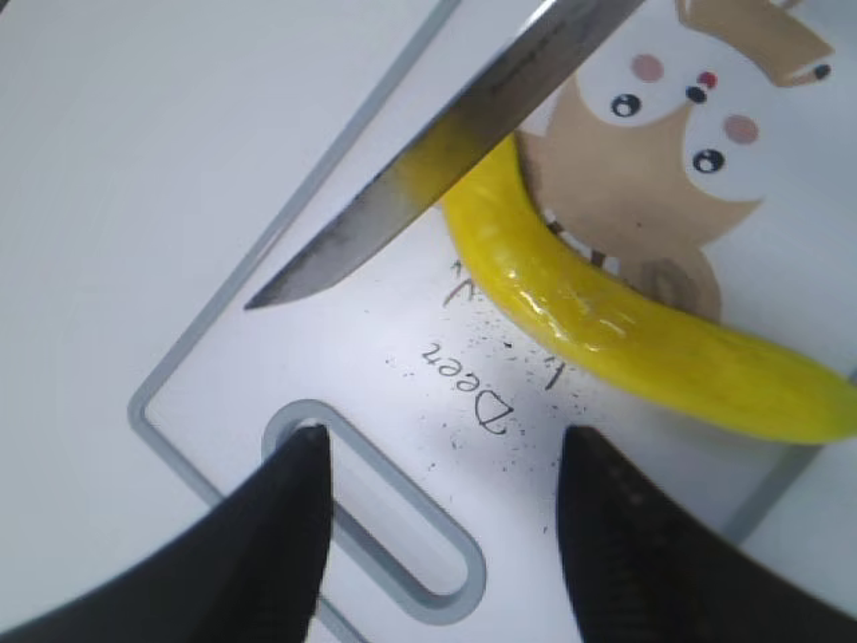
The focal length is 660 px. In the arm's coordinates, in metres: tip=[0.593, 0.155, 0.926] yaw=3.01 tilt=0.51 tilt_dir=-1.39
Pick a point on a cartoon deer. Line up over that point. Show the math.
Cartoon deer: at (613, 173)
Going straight down, the gripper lands at: (499, 426)
Gap right in the picture ≈ 0.047 m
Gap up in the picture ≈ 0.101 m
Picture right, in the arm's axes = (cos(yaw), sin(yaw)) = (cos(3.01), sin(3.01)) = (-0.991, 0.131)
Picture up, in the arm's axes = (-sin(yaw), cos(yaw)) = (-0.131, -0.991)
Move = gap right × picture right + gap up × picture up = 0.047 × (-0.991, 0.131) + 0.101 × (-0.131, -0.991) = (-0.060, -0.094) m
Goal = tip + move = (0.593, 0.155) + (-0.060, -0.094) = (0.533, 0.061) m
Length of the move = √((-0.060)² + (-0.094)²) = 0.112 m
Lined up before moving (within 0.02 m)? 0.112 ≥ 0.02, so no
